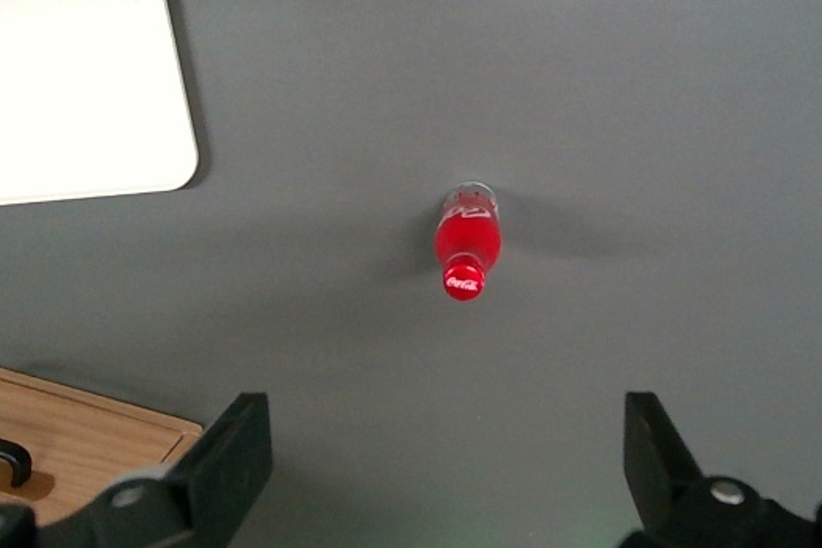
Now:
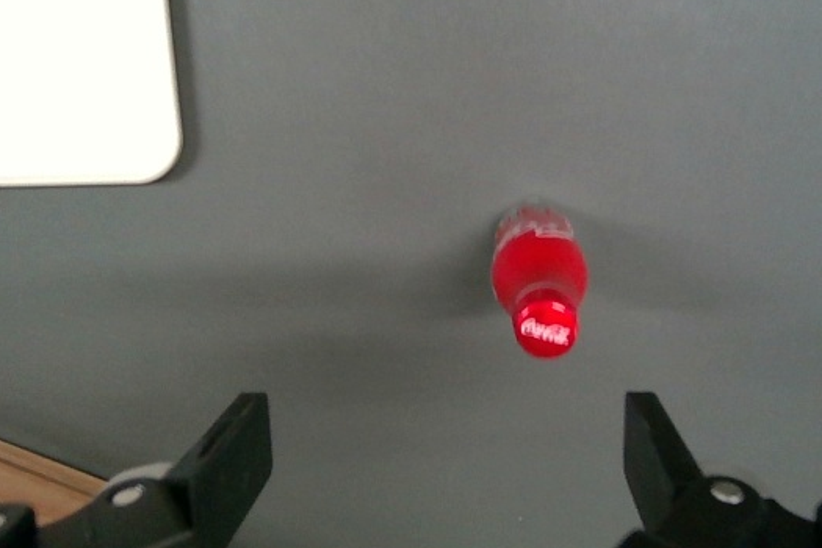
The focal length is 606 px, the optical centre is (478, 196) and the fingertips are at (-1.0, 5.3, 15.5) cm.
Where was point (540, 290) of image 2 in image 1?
[460, 256]
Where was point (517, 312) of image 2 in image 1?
[445, 271]
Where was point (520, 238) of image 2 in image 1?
[452, 218]
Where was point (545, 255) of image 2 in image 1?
[467, 231]
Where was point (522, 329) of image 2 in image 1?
[447, 283]
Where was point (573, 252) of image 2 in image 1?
[490, 226]
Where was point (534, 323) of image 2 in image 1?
[455, 279]
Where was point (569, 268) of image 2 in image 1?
[484, 238]
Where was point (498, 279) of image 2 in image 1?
[438, 247]
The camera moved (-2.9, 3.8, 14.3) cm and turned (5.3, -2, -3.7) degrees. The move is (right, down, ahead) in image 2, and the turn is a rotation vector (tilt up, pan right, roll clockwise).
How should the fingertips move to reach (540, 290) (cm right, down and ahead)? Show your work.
Same point in image 1: (460, 256)
Lens distortion: small
With the camera's turn undone = (460, 256) rotated by (-5.3, 2, 3.7) degrees = (475, 313)
Disparity in x = 475 - 540 = -65 px
Pixels from centre = 475 - 478 = -3 px
Depth = (focal length * move right - pixels from centre * move ahead) / disparity = (606 * (-2.9) - (-3) * 14.3) / (-65) = (-1757.4 - (-42.9)) / (-65) = -1714.5 / (-65) = 26.4 cm
Right of the camera = (x - centre x) * depth / focal length = (540 - 478) * 26.4 / 606 = 2.7 cm
Down from the camera = (y - centre y) * depth / focal length = (290 - 196) * 26.4 / 606 = 4.1 cm
Offset = (right, down, depth) - fingertips = (2.7, 4.1, 26.4) - (-1.0, 5.3, 15.5) = (3.7, -1.2, 10.9) cm
Would closing now pinch that exact spot? no
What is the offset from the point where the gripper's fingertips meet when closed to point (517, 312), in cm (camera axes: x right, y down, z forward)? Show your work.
Same point in image 1: (445, 271)
Lens distortion: small
With the camera's turn undone = (445, 271) rotated by (-5.3, 2, 3.7) degrees = (459, 327)
Disparity in x = 459 - 517 = -58 px
Pixels from centre = 459 - 478 = -19 px
Depth = (focal length * move right - pixels from centre * move ahead) / disparity = (606 * (-2.9) - (-19) * 14.3) / (-58) = (-1757.4 - (-271.7)) / (-58) = -1485.7 / (-58) = 25.6 cm
Right of the camera = (x - centre x) * depth / focal length = (517 - 478) * 25.6 / 606 = 1.6 cm
Down from the camera = (y - centre y) * depth / focal length = (312 - 196) * 25.6 / 606 = 4.9 cm
Offset = (right, down, depth) - fingertips = (1.6, 4.9, 25.6) - (-1.0, 5.3, 15.5) = (2.6, -0.4, 10.1) cm
Would closing now pinch that exact spot? no
